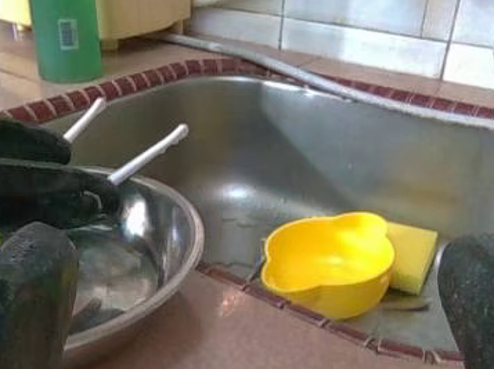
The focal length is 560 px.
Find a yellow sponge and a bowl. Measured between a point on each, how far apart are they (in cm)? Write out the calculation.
Yellow sponge: pixel (411, 242), depth ≈ 52.4 cm
Bowl: pixel (328, 264), depth ≈ 48.7 cm
Gap across the image ≈ 8.8 cm
Depth gap = 52.4 - 48.7 = 3.7 cm
Straight-line distance = √(gap across the image² + depth gap²) = √(8.8² + 3.7²) = 9.5 cm
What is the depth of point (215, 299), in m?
0.246
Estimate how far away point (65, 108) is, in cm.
48.5
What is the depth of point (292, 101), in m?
0.572
